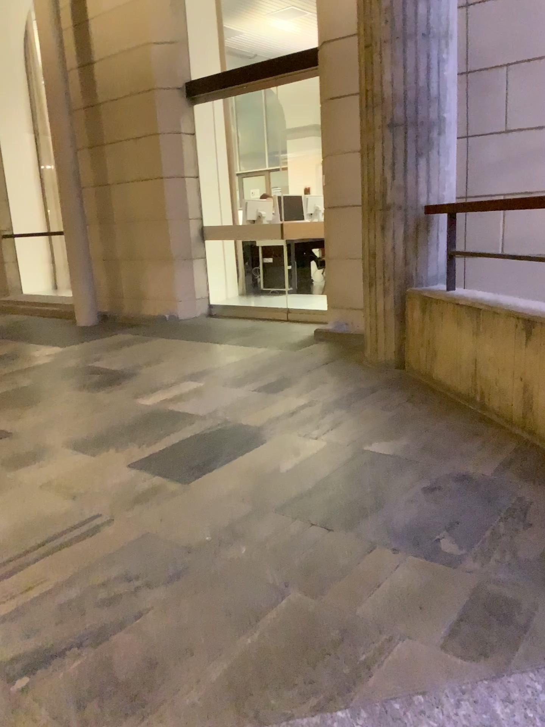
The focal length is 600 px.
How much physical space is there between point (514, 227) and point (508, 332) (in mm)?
1440

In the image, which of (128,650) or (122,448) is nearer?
(128,650)

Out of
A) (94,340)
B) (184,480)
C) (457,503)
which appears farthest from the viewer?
(94,340)

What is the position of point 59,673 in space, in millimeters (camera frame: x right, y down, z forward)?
(-451, 677, 1289)

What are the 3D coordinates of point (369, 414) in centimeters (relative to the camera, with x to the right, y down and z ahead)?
(46, 28, 282)

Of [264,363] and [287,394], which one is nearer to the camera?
[287,394]

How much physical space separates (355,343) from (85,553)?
2.92 meters

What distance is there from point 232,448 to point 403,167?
1833mm

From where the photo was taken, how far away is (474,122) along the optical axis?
394 cm

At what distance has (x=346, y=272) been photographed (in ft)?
15.2

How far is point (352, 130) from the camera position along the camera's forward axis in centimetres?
423

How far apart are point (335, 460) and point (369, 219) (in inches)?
67.8

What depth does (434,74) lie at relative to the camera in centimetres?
328

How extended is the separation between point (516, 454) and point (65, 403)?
7.49 feet

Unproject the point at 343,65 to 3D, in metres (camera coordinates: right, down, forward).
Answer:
(0.51, -2.03, 4.24)

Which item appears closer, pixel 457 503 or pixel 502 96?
pixel 457 503

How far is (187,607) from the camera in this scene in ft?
4.84

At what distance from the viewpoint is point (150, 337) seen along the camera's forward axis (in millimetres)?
4918

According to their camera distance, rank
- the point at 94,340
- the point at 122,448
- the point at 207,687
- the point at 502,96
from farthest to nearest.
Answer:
the point at 94,340 > the point at 502,96 > the point at 122,448 > the point at 207,687

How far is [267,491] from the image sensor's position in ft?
6.85

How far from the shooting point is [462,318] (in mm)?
2863

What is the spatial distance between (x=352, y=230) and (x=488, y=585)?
3356 mm

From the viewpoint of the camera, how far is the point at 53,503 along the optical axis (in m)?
2.09
